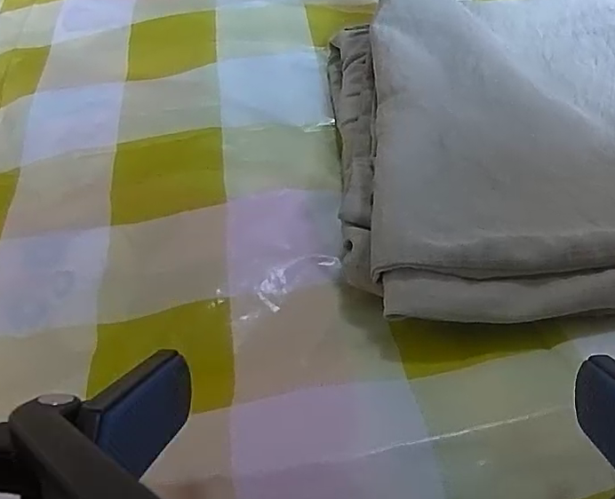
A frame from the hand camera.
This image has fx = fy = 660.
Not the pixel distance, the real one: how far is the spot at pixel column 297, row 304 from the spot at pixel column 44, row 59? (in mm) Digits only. 258
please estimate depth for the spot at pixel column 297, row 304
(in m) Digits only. 0.240
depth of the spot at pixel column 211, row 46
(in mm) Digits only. 371
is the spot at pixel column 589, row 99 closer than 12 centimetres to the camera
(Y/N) N
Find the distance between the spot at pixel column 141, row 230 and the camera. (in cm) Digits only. 28.2
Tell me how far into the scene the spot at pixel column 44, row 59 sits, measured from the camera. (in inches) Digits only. 15.1
